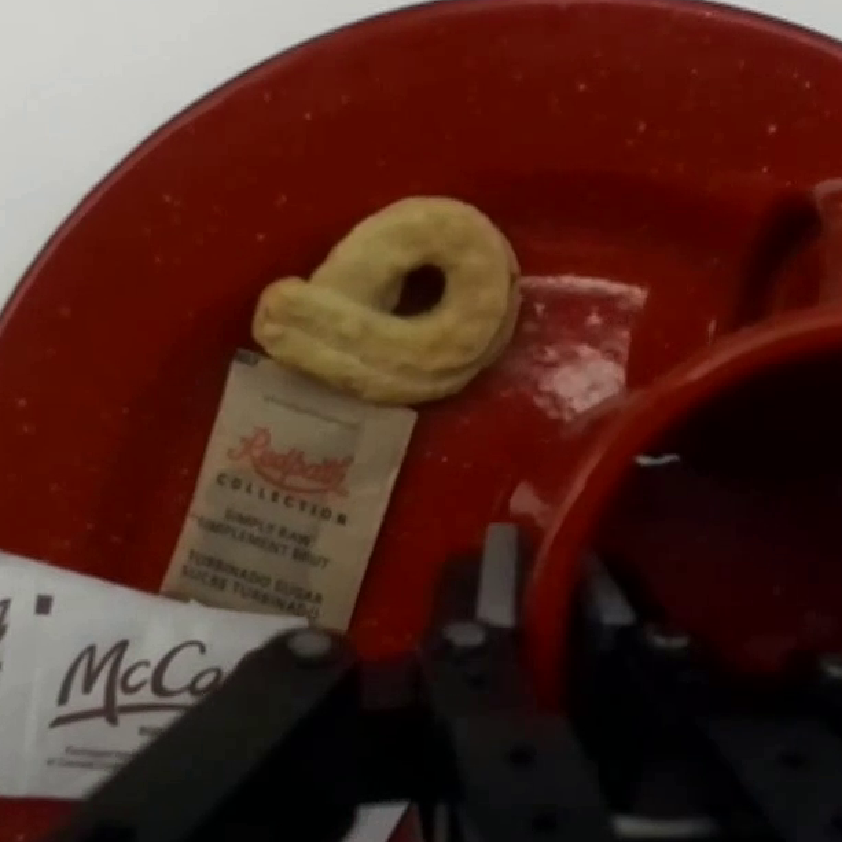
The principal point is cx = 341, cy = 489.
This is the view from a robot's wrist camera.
Q: Determine the 3D coordinates of the brown packet in the camera frame, defined as x right, y down, z forward, and express them in cm.
A: [-0.6, -0.9, 22.2]
